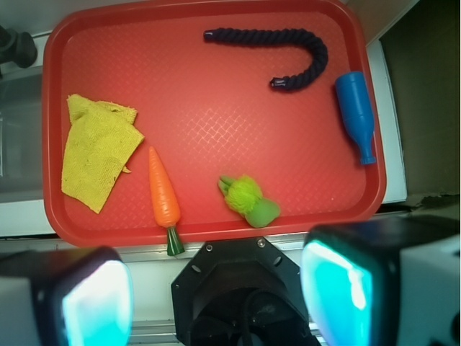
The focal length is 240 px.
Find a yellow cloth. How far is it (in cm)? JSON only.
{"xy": [97, 151], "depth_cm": 27.1}
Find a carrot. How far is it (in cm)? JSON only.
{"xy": [163, 193], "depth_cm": 26.6}
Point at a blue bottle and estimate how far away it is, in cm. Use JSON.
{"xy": [356, 116], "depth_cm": 27.7}
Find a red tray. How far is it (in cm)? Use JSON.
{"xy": [209, 122], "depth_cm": 29.3}
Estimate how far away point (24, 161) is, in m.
0.289
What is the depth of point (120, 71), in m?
0.294
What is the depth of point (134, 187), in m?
0.286
